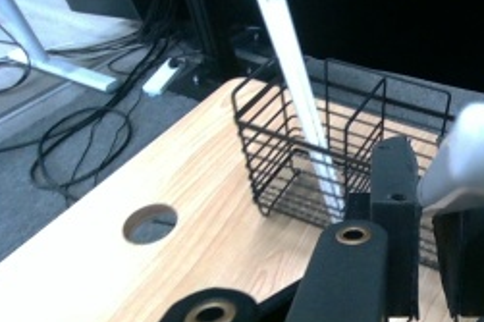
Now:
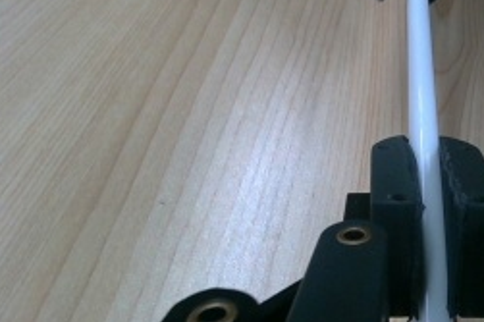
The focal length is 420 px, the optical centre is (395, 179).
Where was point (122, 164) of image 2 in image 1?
out of view
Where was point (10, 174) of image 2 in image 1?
out of view
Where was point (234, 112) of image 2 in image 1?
out of view
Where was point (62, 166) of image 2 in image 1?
out of view
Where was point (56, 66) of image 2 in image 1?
out of view
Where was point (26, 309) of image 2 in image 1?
out of view
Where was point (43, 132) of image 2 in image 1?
out of view
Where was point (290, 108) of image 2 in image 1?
out of view
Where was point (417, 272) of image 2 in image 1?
moved
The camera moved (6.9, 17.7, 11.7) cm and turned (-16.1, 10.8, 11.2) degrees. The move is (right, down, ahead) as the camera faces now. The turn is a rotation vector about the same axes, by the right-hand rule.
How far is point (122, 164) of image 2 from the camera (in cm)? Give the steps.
Match in image 1: out of view, so can't triangulate
Depth by eye ≈ 17.2 cm
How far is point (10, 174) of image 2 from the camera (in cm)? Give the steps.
Match in image 1: out of view, so can't triangulate
Depth by eye ≈ 16.5 cm
